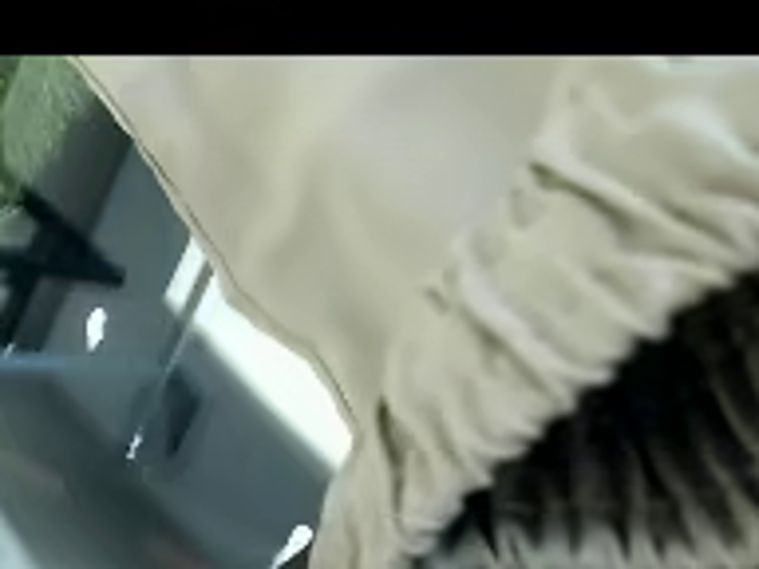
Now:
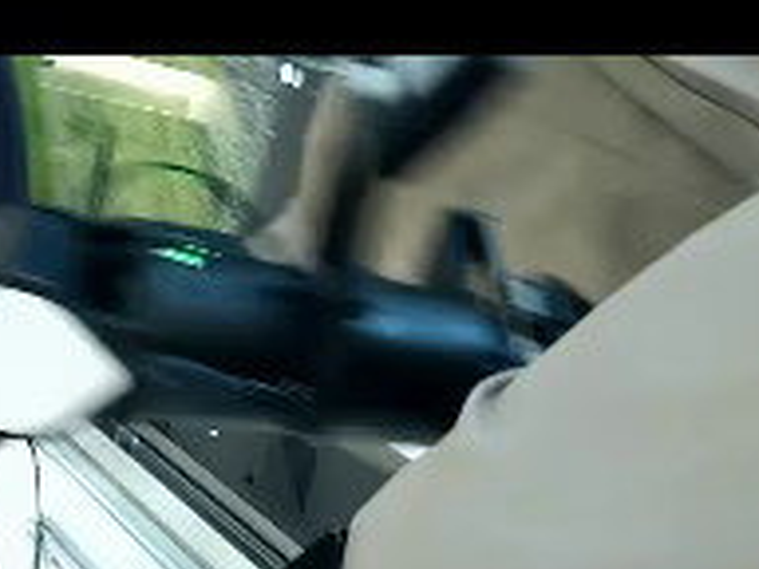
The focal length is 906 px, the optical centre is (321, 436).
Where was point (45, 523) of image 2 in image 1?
out of view
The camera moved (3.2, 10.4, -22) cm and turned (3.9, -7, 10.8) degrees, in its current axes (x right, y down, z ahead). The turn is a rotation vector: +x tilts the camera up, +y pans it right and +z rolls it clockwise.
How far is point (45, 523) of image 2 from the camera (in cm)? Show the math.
Match in image 1: out of view, so can't triangulate
Depth: about 79.9 cm
